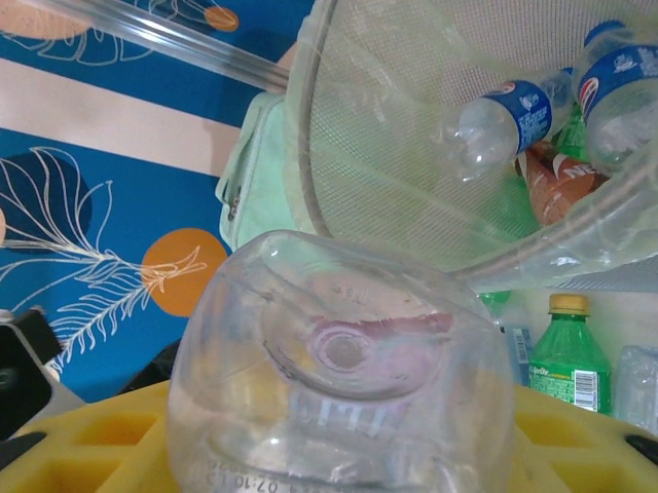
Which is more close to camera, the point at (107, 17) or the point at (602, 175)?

The point at (602, 175)

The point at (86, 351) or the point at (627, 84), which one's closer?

The point at (627, 84)

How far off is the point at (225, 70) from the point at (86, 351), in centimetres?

~56.9 centimetres

